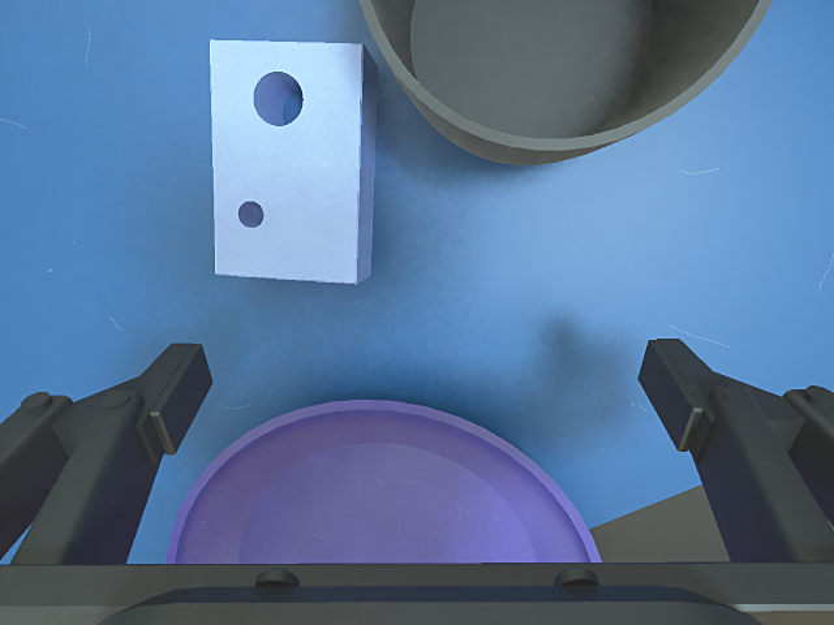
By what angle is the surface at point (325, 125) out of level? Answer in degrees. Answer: 0
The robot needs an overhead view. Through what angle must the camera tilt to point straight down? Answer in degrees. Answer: 12
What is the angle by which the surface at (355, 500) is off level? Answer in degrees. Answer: 0
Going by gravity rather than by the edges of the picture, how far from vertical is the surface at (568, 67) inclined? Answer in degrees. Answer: 90
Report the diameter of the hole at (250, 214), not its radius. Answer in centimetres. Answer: 0.8
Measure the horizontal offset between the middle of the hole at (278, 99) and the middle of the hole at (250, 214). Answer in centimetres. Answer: 3.5
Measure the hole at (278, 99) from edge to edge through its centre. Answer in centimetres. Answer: 1.5
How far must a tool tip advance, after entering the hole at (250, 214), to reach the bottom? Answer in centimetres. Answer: 1.0
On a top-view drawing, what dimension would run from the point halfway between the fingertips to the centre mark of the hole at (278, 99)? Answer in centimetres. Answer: 8.2
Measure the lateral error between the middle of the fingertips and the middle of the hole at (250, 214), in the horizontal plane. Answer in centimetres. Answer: 6.6
